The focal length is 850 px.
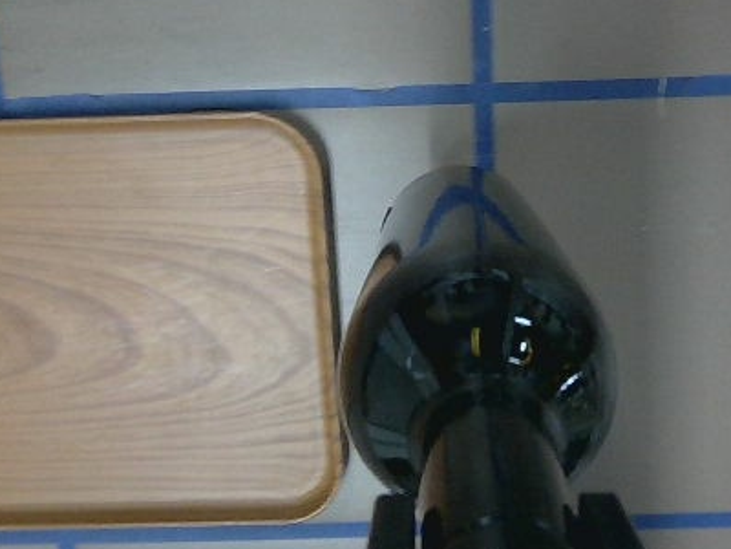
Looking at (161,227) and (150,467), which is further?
(150,467)

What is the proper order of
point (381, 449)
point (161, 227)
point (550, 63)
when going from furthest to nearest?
point (161, 227)
point (550, 63)
point (381, 449)

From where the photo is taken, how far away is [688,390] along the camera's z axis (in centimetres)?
44.4

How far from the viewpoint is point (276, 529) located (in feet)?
1.598

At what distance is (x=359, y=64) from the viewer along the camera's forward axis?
1.354 ft

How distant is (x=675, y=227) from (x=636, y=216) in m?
0.021

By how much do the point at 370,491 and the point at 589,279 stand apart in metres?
0.169

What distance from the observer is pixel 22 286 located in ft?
1.502

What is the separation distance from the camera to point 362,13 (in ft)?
1.332

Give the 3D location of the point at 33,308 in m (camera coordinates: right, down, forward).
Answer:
(-0.173, 0.017, 0.461)

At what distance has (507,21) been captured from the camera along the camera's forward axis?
40.1 cm

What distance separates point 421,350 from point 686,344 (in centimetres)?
28.4

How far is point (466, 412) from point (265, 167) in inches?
10.65

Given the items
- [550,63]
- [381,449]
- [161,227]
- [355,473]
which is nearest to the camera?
[381,449]

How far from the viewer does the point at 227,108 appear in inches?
16.72

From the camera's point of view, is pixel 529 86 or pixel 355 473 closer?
pixel 529 86

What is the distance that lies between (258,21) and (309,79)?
0.121 ft

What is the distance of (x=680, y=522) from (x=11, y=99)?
0.419m

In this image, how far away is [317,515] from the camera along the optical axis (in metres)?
0.473

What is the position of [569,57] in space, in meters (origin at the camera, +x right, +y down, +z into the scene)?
(0.099, -0.106, 0.403)

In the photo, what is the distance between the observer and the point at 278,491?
1.569 ft

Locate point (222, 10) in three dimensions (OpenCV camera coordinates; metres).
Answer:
(-0.069, -0.128, 0.411)

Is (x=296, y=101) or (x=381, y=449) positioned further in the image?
(x=296, y=101)
